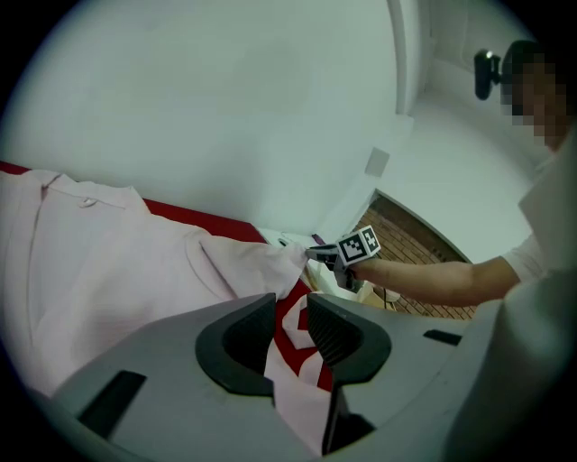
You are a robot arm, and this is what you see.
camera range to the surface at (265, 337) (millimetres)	82
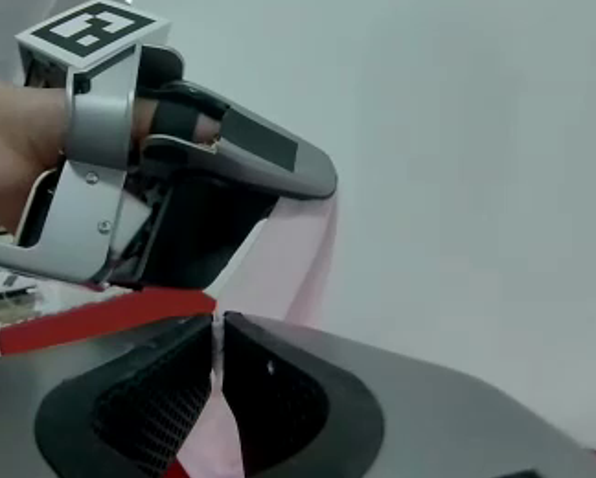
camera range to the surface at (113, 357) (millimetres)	68
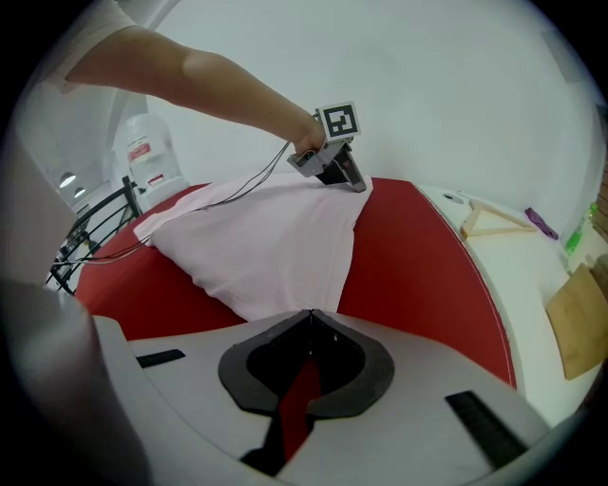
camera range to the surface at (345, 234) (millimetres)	197
